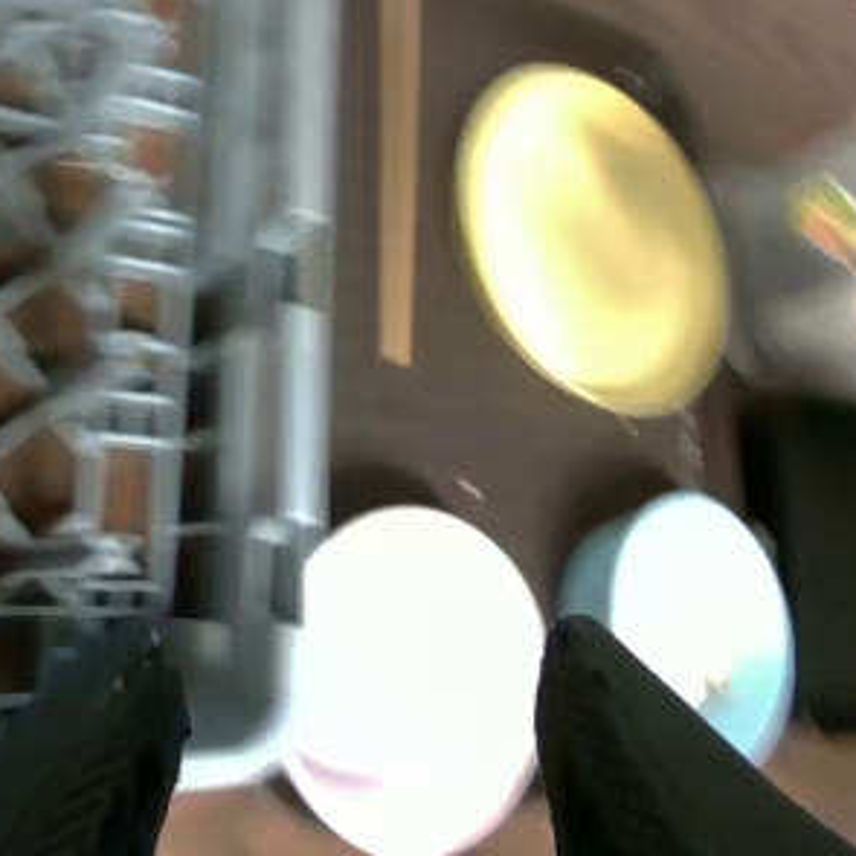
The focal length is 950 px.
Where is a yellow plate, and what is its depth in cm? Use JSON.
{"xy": [584, 207], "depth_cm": 51.0}
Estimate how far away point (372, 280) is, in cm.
42.9
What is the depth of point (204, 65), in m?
0.38
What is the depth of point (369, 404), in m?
0.41
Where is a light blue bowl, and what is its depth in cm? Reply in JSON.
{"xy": [668, 575], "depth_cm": 47.2}
